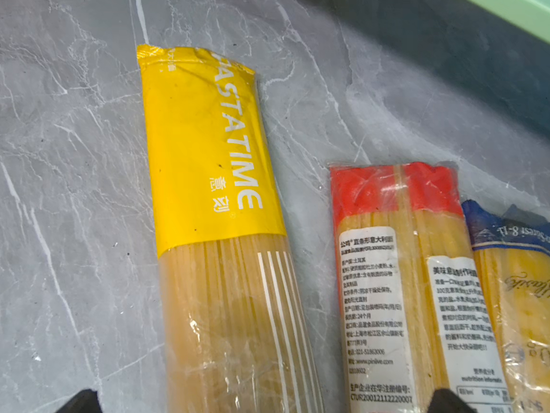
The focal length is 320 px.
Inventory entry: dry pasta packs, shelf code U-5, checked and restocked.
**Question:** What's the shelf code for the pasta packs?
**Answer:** U-5

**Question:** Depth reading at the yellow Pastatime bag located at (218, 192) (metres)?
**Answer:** 0.193 m.

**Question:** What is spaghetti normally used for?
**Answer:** Cooking and eating as a meal

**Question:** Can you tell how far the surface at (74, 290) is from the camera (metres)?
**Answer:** 0.188 m.

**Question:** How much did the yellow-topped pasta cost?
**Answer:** I can't tell its price from the photo.

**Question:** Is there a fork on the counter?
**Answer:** No, there's no fork in view.

